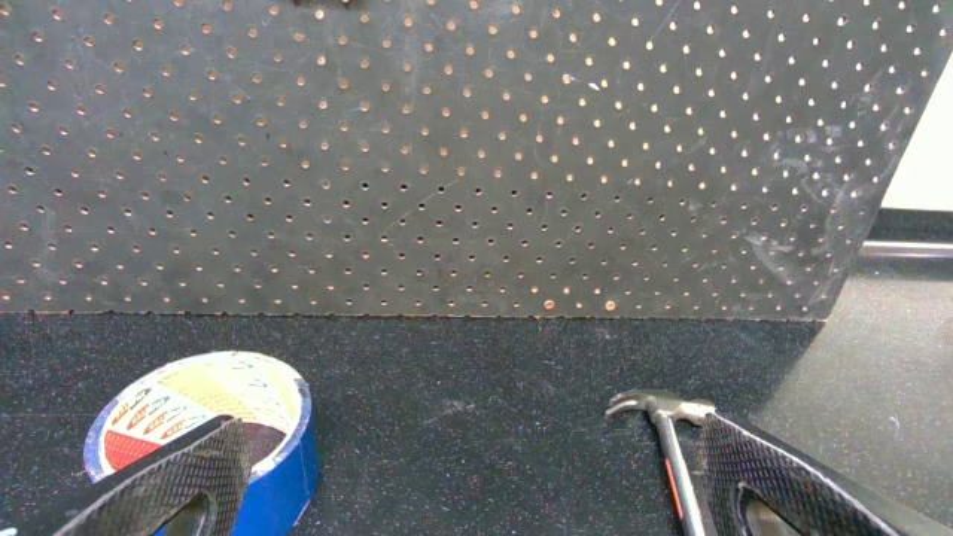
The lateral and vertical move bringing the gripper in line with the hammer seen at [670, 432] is 11.3 cm to the right and 14.5 cm down.
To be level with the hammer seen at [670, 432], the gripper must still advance 13.6 cm.
